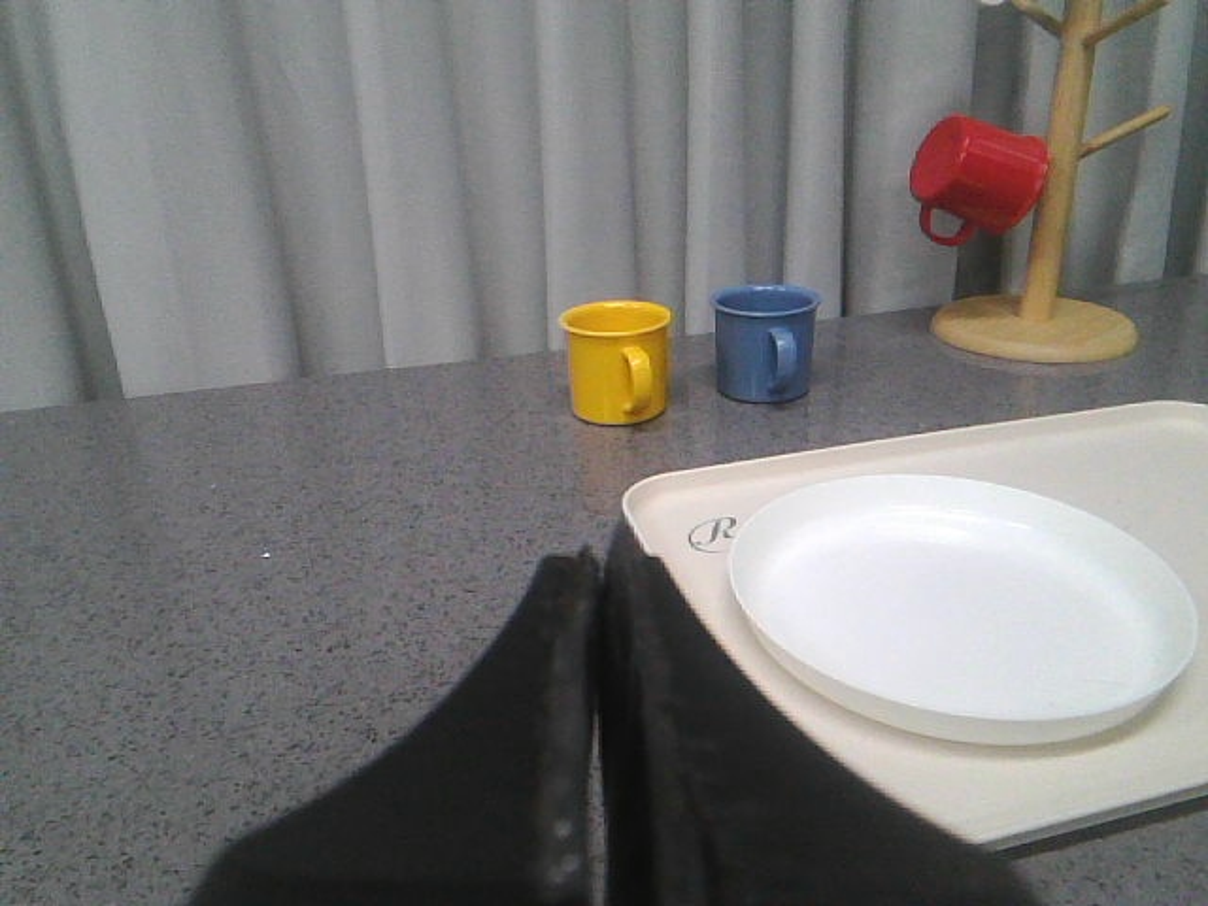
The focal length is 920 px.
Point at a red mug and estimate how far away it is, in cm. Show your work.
Position in the image: (978, 170)
Endpoints: (912, 167), (1033, 203)
Apparent size = sqrt((1033 - 912)^2 + (203 - 167)^2) = 126 px
Physical size: about 9.8 cm
Distance = focal length * physical size / apparent size = 920 * 9.8 / 126 = 71.6 cm
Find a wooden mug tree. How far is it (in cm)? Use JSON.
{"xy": [1039, 325], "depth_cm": 75.9}
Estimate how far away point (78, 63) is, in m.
0.643
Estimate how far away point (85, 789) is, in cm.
33.9
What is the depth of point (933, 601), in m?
0.419
